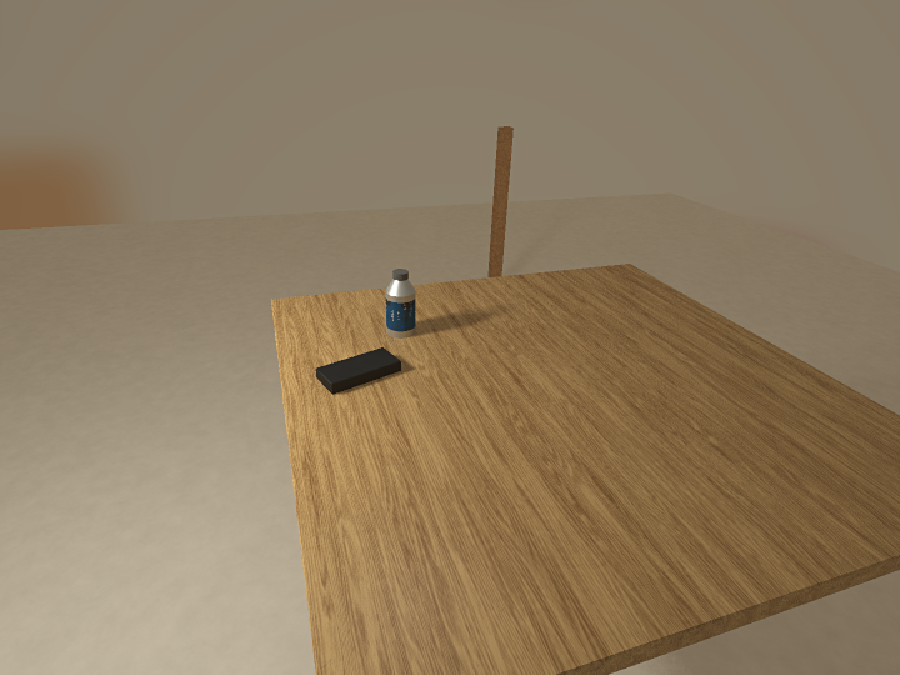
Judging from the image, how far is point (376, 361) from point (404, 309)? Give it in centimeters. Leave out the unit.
14.1

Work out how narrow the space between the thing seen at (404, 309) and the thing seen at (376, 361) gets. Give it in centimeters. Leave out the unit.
7.7

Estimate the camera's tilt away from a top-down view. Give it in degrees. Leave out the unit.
62

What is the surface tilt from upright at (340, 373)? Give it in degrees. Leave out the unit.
89

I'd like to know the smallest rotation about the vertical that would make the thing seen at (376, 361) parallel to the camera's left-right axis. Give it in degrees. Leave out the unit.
37

